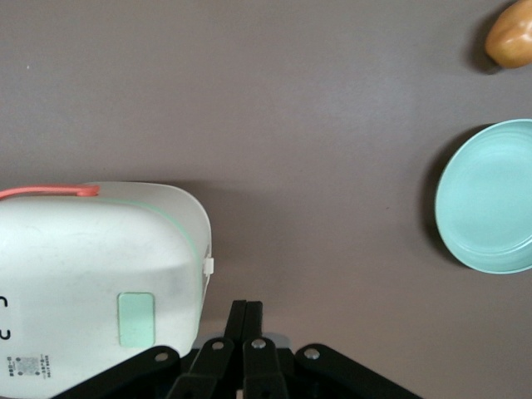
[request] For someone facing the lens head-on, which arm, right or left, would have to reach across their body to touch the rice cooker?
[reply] left
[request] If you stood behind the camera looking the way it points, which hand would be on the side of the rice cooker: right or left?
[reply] left
